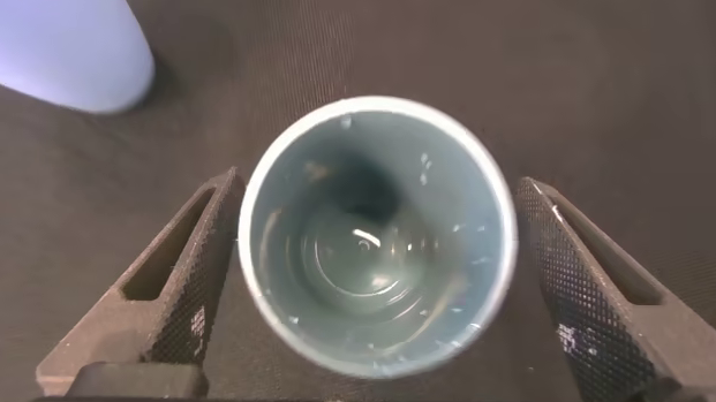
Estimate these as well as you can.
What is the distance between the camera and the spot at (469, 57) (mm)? 214 millimetres.
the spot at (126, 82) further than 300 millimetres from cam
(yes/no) No.
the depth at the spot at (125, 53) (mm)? 178 millimetres.
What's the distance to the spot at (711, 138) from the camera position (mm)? 212 millimetres.
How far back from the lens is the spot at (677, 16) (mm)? 224 millimetres.
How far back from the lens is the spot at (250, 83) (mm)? 206 millimetres.
